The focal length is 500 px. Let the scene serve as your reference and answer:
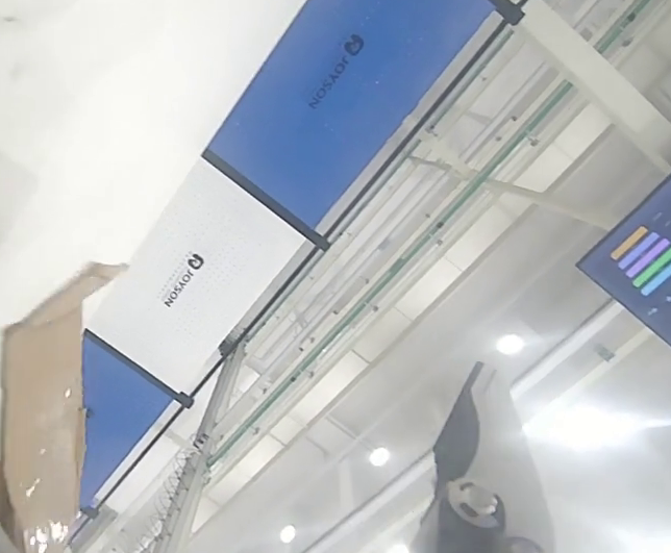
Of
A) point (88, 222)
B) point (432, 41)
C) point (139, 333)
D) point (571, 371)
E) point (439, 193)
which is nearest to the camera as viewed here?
point (88, 222)

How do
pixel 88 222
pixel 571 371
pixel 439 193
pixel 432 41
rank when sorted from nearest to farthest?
1. pixel 88 222
2. pixel 432 41
3. pixel 571 371
4. pixel 439 193

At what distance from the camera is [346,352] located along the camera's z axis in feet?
19.72

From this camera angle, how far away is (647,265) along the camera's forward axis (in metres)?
3.33

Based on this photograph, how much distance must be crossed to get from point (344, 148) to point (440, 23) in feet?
2.41

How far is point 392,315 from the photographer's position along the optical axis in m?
5.90

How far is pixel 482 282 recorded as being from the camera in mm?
5556

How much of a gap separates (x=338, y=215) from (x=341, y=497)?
395.6 cm

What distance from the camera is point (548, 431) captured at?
4.80 meters

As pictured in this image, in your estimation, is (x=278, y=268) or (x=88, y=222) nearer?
(x=88, y=222)

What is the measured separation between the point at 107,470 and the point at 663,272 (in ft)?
12.72

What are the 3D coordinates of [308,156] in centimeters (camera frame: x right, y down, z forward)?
(-15.6, -67.2, 297.2)

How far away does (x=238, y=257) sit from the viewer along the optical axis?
3.10m

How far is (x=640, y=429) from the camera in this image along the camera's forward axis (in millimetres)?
4414

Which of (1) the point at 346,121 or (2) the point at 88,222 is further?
(1) the point at 346,121

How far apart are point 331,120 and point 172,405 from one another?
210.6 centimetres

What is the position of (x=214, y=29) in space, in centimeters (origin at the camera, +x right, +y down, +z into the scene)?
(-5.7, -11.6, 24.2)

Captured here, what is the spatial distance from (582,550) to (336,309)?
3.23 m

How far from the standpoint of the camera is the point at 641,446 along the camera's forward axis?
4.38 m

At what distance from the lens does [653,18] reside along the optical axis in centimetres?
427.7

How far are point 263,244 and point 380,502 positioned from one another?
3386mm

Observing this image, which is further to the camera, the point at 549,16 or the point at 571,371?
the point at 571,371

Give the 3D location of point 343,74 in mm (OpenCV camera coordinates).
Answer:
(29, -1065, 2874)
